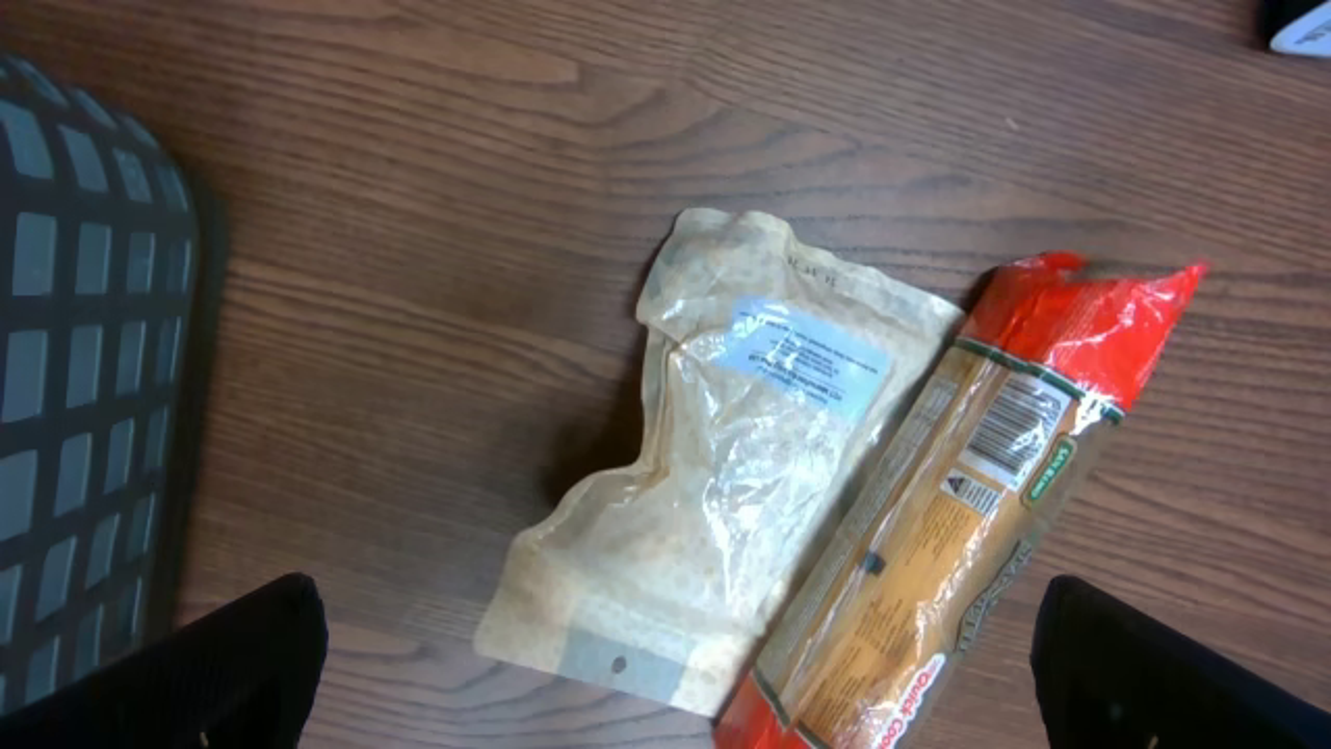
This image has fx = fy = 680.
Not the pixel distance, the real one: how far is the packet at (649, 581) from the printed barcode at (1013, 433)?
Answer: Going straight from the packet at (649, 581) to the printed barcode at (1013, 433) covers 162 mm.
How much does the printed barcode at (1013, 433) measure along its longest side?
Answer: Taking its longest dimension, the printed barcode at (1013, 433) measures about 42 mm.
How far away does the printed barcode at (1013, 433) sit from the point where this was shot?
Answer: The estimated depth of the printed barcode at (1013, 433) from the camera is 270 mm.
